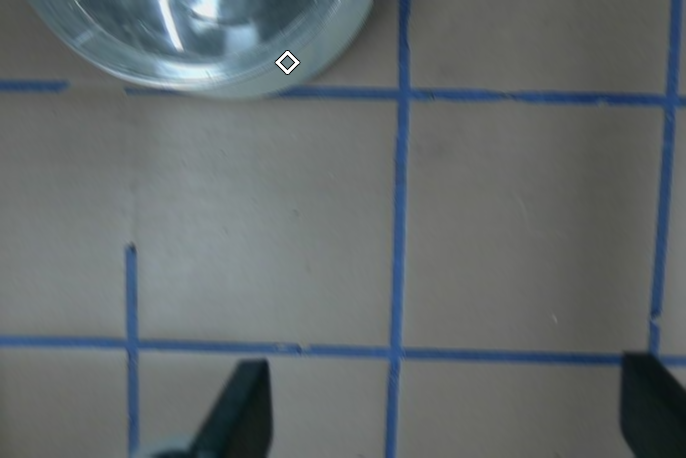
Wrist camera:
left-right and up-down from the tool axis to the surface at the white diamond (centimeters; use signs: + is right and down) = -9, -10
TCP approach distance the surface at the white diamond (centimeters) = 25
